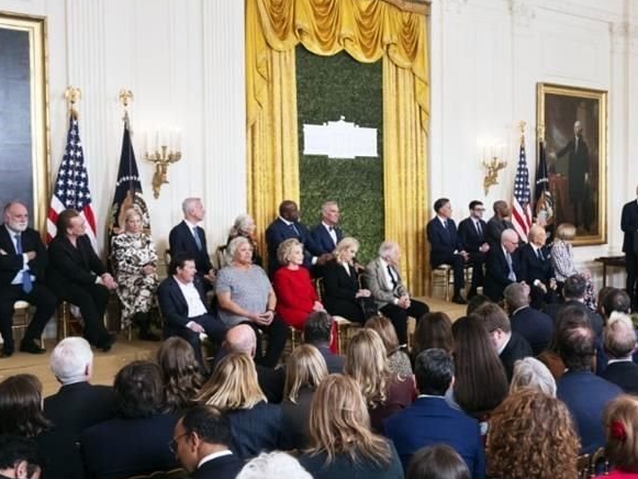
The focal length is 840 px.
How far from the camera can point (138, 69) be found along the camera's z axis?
895 centimetres

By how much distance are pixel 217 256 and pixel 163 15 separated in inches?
104

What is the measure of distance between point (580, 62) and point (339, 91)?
193 inches

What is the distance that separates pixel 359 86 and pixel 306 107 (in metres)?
0.88

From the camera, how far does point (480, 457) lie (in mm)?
3691

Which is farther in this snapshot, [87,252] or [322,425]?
[87,252]

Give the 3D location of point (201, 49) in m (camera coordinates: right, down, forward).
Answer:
(-1.29, -2.08, 9.41)

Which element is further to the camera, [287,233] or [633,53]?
[633,53]

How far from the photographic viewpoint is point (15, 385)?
3.57 meters

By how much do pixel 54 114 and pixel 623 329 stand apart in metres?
5.87

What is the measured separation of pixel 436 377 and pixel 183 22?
21.5ft

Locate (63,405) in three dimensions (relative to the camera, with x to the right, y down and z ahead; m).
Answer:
(-1.28, 0.83, 4.20)

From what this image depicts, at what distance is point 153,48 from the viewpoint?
29.7 feet

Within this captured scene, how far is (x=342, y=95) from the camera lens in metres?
10.8

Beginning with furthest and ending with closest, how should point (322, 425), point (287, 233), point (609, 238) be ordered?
point (609, 238), point (287, 233), point (322, 425)

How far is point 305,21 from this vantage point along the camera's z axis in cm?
1038

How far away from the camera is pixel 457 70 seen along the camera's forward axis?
1189 cm

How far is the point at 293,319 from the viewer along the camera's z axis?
805 centimetres

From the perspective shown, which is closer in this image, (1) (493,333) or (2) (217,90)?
(1) (493,333)

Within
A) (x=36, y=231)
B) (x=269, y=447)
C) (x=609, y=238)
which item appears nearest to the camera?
(x=269, y=447)

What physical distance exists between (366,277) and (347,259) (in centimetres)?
42

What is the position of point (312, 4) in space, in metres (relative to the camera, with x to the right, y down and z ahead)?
(-0.08, -2.87, 10.44)

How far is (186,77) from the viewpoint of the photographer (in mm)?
9296
